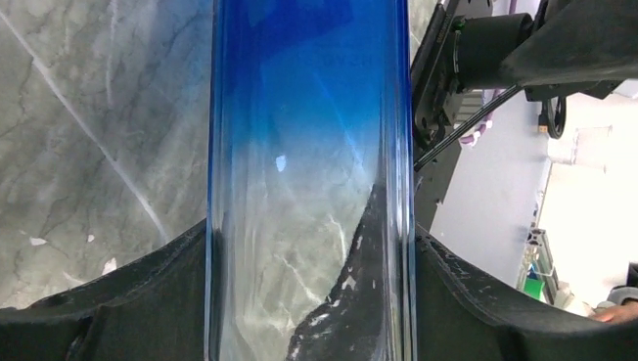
Judging by eye, pixel (328, 360) is 113 millimetres from the camera.
The camera is separated from the bottle located at (312, 137) by 120 millimetres.
From where the picture was taken, pixel (173, 317) is about 98 millimetres away.
The depth gap between pixel (370, 277) and the farther pixel (128, 39) is 49 millimetres.
The difference in camera distance, pixel (153, 72) minus pixel (44, 121), is 28 millimetres.
The photo places pixel (108, 98) at a depth of 162 millimetres.
